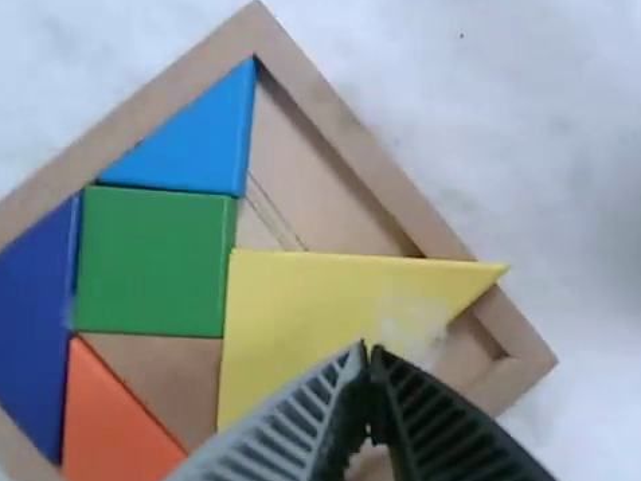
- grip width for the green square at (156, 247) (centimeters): 3.5
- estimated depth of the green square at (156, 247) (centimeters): 14.8
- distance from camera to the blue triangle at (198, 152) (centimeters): 15.0
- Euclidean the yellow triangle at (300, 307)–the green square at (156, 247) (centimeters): 3.8
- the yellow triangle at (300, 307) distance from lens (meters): 0.150
